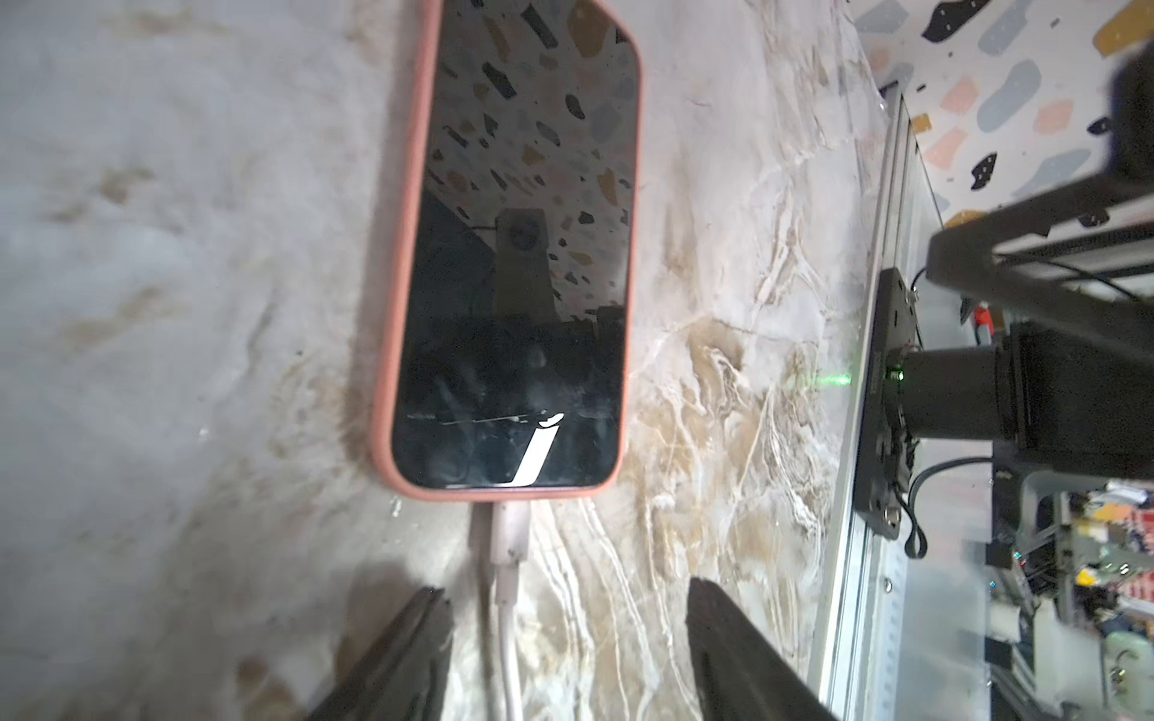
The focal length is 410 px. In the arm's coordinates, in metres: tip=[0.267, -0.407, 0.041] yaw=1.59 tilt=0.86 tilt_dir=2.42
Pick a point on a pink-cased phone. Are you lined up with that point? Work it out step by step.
Pink-cased phone: at (378, 419)
Going straight down, the gripper lands at: (520, 577)
Gap right in the image ≈ -0.040 m
Gap up in the image ≈ 0.040 m
Image right, in the arm's axes = (cos(yaw), sin(yaw)) = (cos(1.59), sin(1.59)) = (-0.019, 1.000)
Image up, in the arm's axes = (-sin(yaw), cos(yaw)) = (-1.000, -0.019)
Move = gap right * image right + gap up * image up = -0.040 * (-0.019, 1.000) + 0.040 * (-1.000, -0.019) = (-0.039, -0.041) m
Target = tip + move = (0.267, -0.407) + (-0.039, -0.041) = (0.228, -0.448) m
Length of the move = sqrt((-0.039)^2 + (-0.041)^2) = 0.057 m
Lined up (within 0.02 m)? 0.057 >= 0.02, so no
